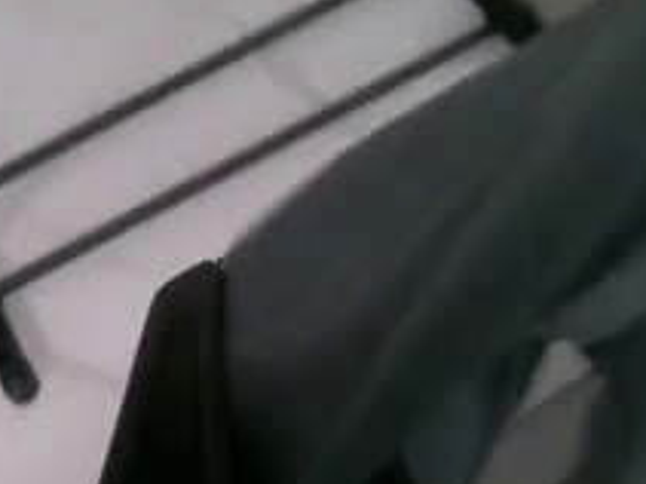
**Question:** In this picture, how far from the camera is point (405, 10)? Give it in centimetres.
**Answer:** About 129.1 cm.

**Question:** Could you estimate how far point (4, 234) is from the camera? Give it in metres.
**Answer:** About 1.168 m.

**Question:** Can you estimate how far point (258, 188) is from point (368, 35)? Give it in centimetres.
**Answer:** About 25.0 cm.

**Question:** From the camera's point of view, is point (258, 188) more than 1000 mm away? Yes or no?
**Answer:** Yes.

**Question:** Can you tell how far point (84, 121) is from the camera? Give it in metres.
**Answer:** About 1.231 m.

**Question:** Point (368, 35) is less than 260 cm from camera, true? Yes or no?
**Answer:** Yes.

